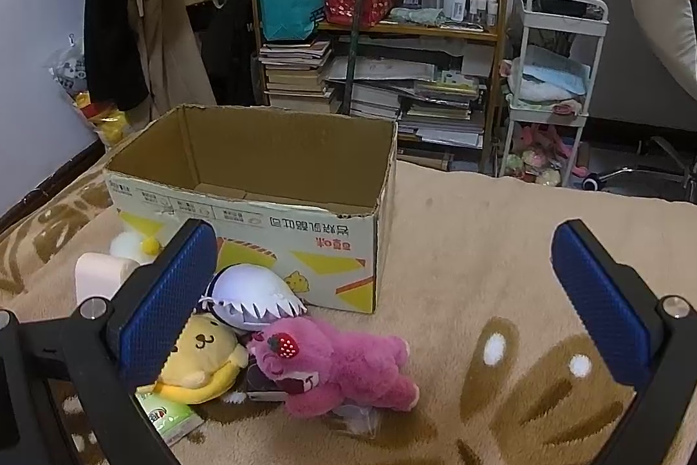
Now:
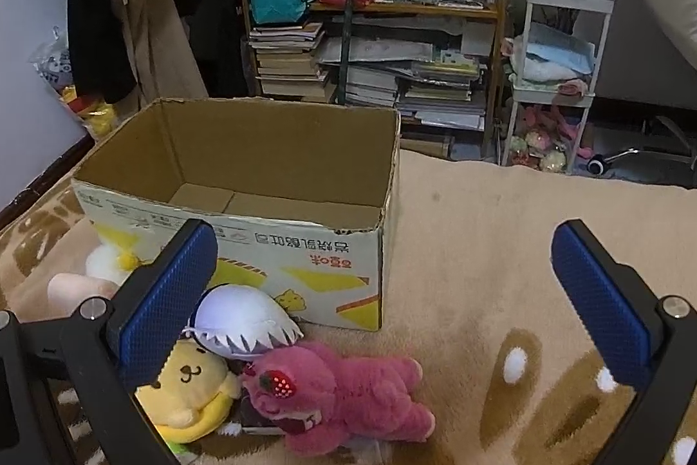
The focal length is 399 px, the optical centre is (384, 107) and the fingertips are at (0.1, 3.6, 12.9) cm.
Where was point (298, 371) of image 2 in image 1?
[301, 336]
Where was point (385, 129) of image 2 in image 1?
[383, 136]
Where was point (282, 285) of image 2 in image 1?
[290, 267]
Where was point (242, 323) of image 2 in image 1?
[255, 294]
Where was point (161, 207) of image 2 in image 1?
[187, 194]
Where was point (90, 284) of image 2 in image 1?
[115, 264]
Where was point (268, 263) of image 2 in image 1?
[278, 246]
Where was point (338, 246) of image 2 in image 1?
[340, 229]
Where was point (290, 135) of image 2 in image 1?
[298, 141]
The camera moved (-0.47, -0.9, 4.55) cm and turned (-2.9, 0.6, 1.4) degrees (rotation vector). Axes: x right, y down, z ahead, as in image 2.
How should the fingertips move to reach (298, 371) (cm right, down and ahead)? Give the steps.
In image 1: (301, 336)
Lens distortion: too large to triangulate
Depth by eye ≈ 17.4 cm
Right of the camera ≈ -4.6 cm
Down from the camera ≈ 14.0 cm
From the fingertips = (right, down, depth) - fingertips = (-4.6, 14.0, 17.4) - (0.1, 3.6, 12.9) = (-4.7, 10.4, 4.5) cm
Between the fingers? no
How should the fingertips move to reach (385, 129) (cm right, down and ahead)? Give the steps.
In image 1: (383, 136)
Lens distortion: too large to triangulate
Depth by eye ≈ 33.6 cm
Right of the camera = (x - centre x) * depth / focal length = (385 - 384) * 33.6 / 399 = 0.1 cm
Down from the camera = (y - centre y) * depth / focal length = (129 - 107) * 33.6 / 399 = 1.9 cm
From the fingertips = (right, down, depth) - fingertips = (0.1, 1.9, 33.6) - (0.1, 3.6, 12.9) = (0.0, -1.7, 20.7) cm
Between the fingers? no
